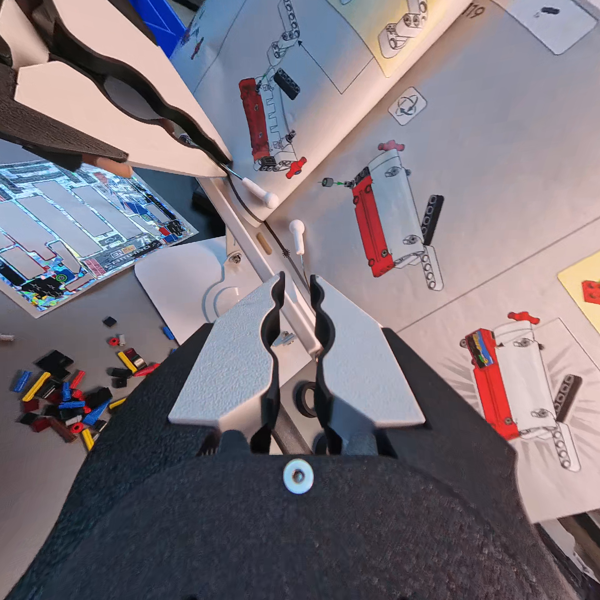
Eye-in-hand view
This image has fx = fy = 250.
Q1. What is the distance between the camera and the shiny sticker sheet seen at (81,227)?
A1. around 27.7 centimetres

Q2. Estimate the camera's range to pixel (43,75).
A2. around 10.6 centimetres

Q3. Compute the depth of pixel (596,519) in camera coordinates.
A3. around 18.7 centimetres

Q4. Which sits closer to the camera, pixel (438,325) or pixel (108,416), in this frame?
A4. pixel (438,325)

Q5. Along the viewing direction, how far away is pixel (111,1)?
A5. around 11.6 centimetres

